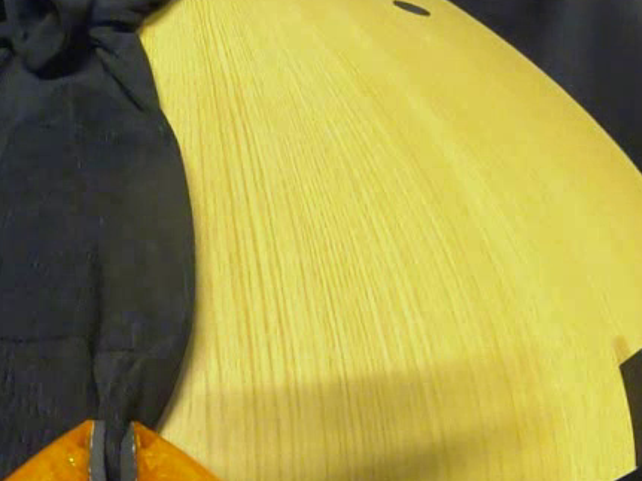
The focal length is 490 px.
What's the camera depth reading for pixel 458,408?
19.9 cm
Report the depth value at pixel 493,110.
43.8 cm
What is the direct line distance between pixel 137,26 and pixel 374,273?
32.4 cm
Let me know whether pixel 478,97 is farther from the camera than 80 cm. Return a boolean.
false
